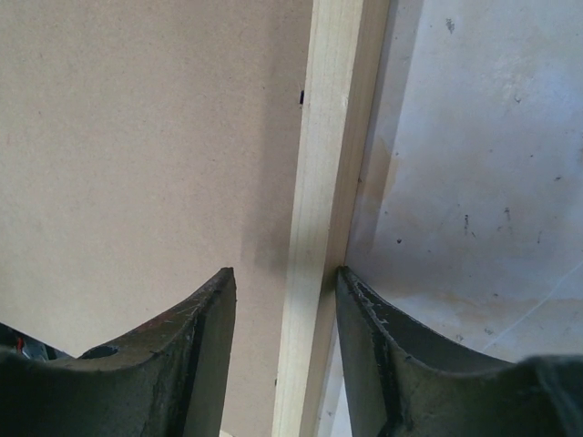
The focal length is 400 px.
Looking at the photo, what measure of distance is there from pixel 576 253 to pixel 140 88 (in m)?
0.156

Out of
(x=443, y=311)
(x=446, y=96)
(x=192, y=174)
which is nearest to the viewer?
(x=446, y=96)

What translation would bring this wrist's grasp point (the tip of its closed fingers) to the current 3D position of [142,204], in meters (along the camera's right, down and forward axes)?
(-0.065, -0.028, 0.028)

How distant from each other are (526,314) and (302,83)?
0.096 meters

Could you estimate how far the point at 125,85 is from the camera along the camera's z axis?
0.158 metres

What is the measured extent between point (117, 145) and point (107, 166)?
0.043 feet

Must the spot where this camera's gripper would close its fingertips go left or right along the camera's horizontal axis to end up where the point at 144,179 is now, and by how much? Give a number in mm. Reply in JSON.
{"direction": "left", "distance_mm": 62}

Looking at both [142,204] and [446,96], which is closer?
[446,96]

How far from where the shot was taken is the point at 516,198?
104mm

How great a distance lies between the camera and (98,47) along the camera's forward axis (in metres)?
0.159

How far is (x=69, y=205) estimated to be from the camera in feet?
0.668

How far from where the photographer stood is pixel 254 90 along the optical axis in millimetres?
132

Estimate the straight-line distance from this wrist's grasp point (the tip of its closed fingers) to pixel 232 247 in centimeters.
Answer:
2.7

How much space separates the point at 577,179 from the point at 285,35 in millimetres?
90

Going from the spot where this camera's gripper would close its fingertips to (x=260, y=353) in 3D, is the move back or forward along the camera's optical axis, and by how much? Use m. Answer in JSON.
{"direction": "forward", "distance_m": 0.028}

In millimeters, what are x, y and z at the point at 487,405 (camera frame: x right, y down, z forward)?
(21, 20, 42)

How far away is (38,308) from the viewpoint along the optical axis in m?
0.263

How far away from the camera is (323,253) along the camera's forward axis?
0.132m

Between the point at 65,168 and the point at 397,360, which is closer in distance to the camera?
the point at 397,360

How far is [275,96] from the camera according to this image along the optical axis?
0.129 meters

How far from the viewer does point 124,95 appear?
16.1 centimetres

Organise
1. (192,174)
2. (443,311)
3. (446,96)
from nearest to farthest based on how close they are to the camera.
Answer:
1. (446,96)
2. (443,311)
3. (192,174)

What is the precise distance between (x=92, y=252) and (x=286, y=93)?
0.474ft

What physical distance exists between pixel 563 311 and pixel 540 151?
4.5 centimetres

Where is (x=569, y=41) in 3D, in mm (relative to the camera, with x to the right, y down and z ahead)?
(63, -40, 87)

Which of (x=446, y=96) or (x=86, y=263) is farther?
(x=86, y=263)

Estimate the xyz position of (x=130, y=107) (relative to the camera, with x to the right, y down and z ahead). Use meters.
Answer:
(-0.066, -0.045, 0.161)
